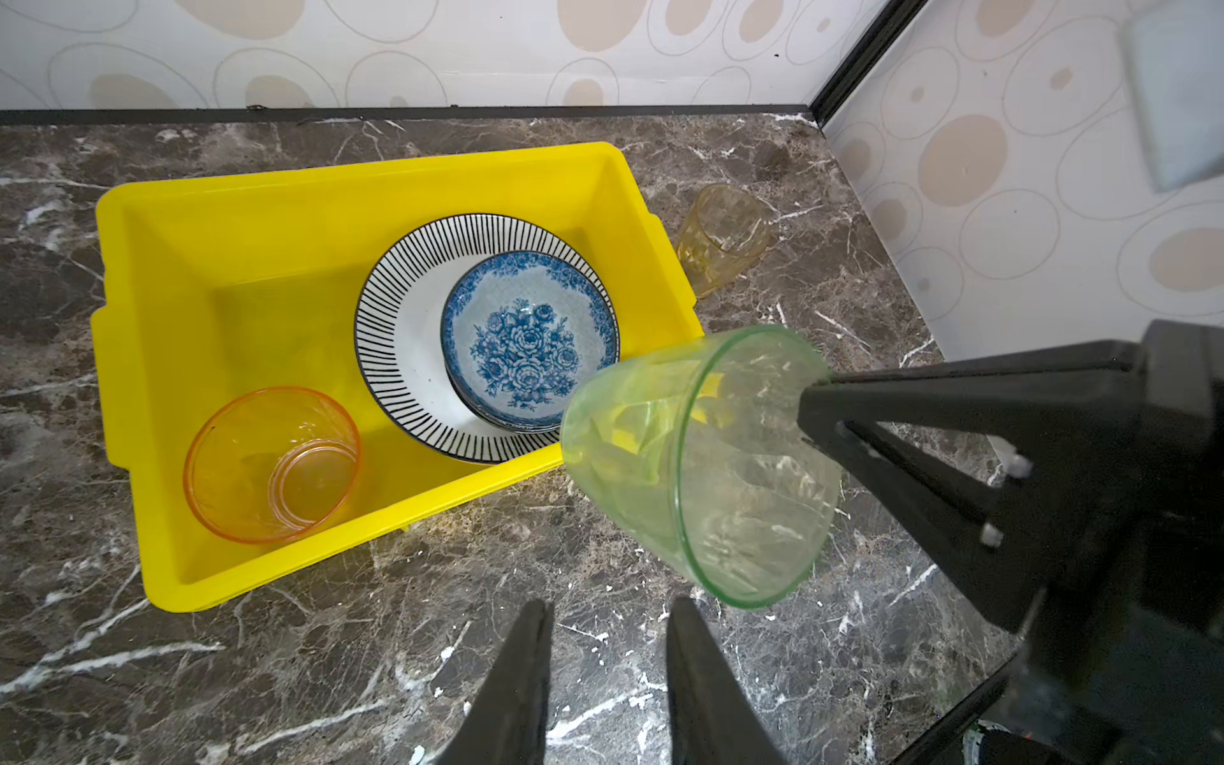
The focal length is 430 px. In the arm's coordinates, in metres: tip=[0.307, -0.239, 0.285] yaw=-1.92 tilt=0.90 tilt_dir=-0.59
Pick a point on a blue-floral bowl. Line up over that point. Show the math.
Blue-floral bowl: at (529, 317)
Where the gripper would land: (498, 593)
Offset right in the picture ≈ -0.001 m
Offset up in the picture ≈ 0.183 m
Picture right, in the arm's axes = (cos(yaw), sin(yaw)) = (cos(-1.92), sin(-1.92)) = (-0.342, -0.940)
Picture up, in the arm's axes = (-sin(yaw), cos(yaw)) = (0.940, -0.342)
Move = offset right · picture right + offset up · picture up = -0.001 · (-0.342, -0.940) + 0.183 · (0.940, -0.342) = (0.172, -0.062) m
Target = tip + move = (0.307, -0.239) + (0.172, -0.062) = (0.479, -0.301) m
Distance to move = √(0.172² + (-0.062)²) = 0.183 m
Lined up before moving (within 0.02 m)? 0.183 ≥ 0.02, so no
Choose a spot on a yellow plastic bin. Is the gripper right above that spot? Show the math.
Yellow plastic bin: at (240, 259)
Where the gripper would land: (498, 593)
Offset right in the picture ≈ -0.217 m
Offset up in the picture ≈ 0.221 m
Picture right, in the arm's axes = (cos(yaw), sin(yaw)) = (cos(-1.92), sin(-1.92)) = (-0.342, -0.940)
Picture up, in the arm's axes = (-sin(yaw), cos(yaw)) = (0.940, -0.342)
Move = offset right · picture right + offset up · picture up = -0.217 · (-0.342, -0.940) + 0.221 · (0.940, -0.342) = (0.282, 0.128) m
Target = tip + move = (0.307, -0.239) + (0.282, 0.128) = (0.589, -0.111) m
Distance to move = √(0.282² + 0.128²) = 0.310 m
Lined up (within 0.02 m)? 0.310 ≥ 0.02, so no
